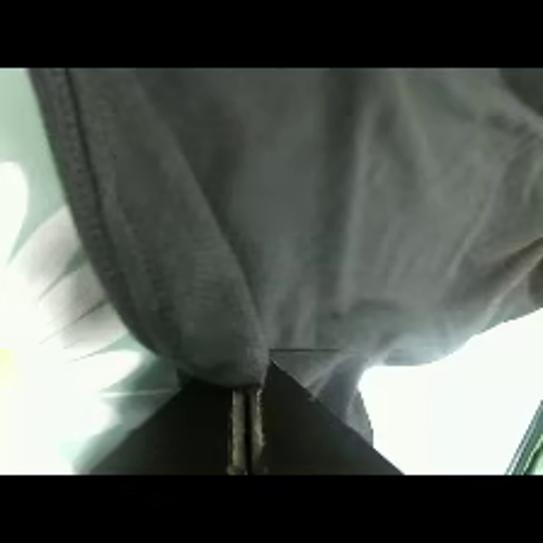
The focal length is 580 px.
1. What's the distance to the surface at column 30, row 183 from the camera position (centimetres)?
13.9
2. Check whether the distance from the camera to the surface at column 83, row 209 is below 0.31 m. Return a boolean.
True
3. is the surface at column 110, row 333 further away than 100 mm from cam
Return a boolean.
True
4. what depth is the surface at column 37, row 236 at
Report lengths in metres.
0.147
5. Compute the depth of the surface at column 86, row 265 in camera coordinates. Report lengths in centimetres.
16.1
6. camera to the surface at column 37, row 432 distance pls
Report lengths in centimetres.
17.3
